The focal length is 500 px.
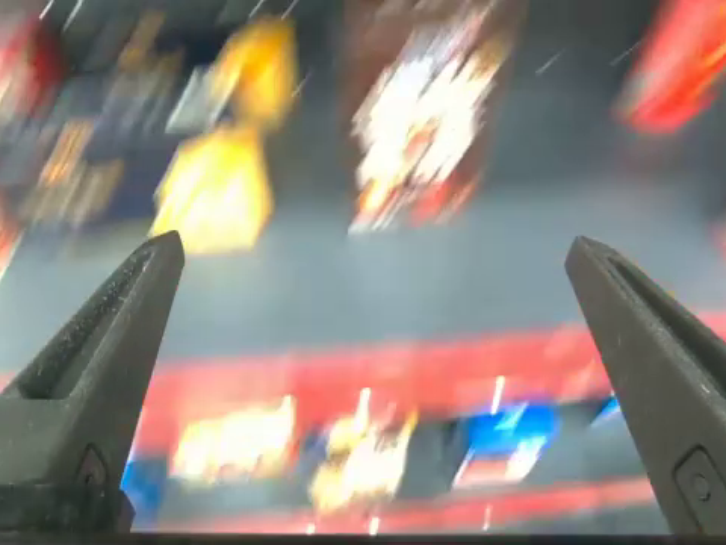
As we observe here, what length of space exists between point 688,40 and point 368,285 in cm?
33.0

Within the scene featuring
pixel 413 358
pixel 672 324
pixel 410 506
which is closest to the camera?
pixel 672 324

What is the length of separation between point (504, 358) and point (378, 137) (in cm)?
16.2

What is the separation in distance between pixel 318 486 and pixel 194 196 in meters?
0.393

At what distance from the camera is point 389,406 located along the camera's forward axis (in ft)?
1.075

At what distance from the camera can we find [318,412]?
0.317 metres

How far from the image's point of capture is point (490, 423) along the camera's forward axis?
580 millimetres

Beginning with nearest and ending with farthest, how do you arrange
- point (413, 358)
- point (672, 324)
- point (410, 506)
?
1. point (672, 324)
2. point (413, 358)
3. point (410, 506)

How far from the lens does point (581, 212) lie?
0.395 m

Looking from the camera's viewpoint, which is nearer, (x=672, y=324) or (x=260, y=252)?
(x=672, y=324)

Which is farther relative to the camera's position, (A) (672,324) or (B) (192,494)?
(B) (192,494)

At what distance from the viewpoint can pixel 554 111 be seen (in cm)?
47.8

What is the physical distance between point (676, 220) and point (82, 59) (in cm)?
48.9

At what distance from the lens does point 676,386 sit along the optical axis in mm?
77

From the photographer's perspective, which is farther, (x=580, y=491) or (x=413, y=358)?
(x=580, y=491)

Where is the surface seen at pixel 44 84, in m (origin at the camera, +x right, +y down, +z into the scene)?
(-0.245, -0.145, 0.371)

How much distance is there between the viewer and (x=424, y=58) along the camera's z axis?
28.7 centimetres

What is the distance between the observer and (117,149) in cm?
30.3

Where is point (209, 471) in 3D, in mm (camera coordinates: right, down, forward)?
(-210, 270, 667)

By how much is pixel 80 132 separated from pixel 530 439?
21.12 inches

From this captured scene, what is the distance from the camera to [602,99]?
491 millimetres

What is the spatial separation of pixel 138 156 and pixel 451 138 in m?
0.203

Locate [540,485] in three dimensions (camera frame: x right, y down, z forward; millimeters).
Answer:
(234, 281, 672)
